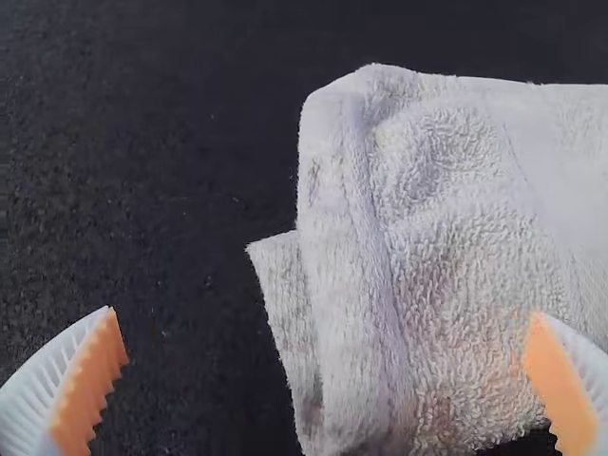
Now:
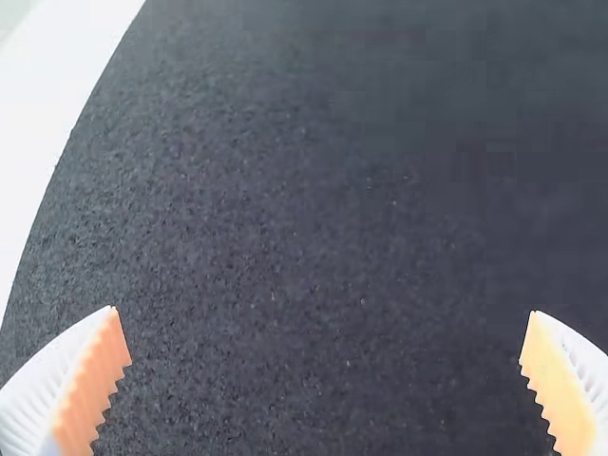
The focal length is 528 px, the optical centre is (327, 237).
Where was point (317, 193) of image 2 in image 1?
out of view
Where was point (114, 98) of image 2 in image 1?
out of view
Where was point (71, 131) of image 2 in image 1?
out of view
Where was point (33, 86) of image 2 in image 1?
out of view
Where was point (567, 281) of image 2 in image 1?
[473, 28]
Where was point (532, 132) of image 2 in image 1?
out of view
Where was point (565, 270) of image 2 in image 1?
[469, 18]
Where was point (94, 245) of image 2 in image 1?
out of view
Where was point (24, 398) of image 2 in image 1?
on the gripper
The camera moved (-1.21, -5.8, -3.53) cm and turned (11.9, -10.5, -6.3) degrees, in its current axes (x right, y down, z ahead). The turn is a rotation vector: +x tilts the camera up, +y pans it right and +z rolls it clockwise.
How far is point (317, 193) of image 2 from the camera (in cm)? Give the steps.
In image 1: out of view, so can't triangulate
Estimated depth ≈ 27.3 cm
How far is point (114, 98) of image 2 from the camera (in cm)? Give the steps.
In image 1: out of view, so can't triangulate
Estimated depth ≈ 35.4 cm
